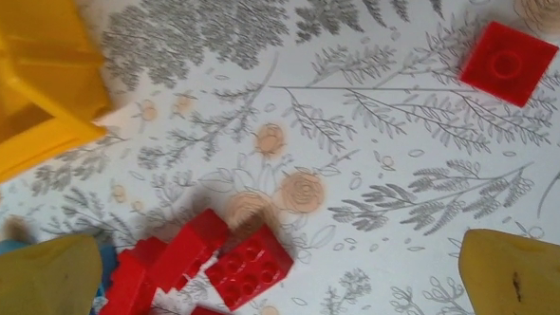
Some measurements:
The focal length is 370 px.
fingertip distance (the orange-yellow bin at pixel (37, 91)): 19 cm
